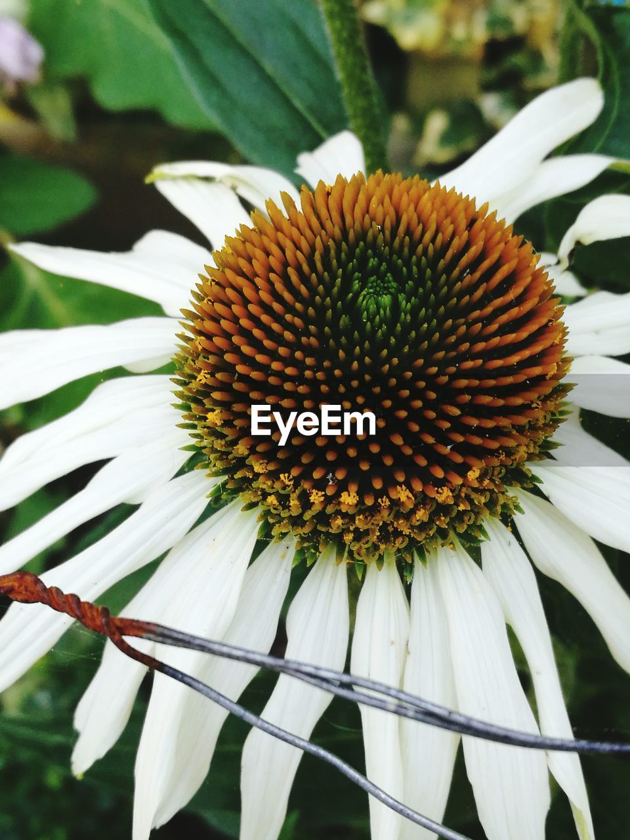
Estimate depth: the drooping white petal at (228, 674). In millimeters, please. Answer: 113 mm
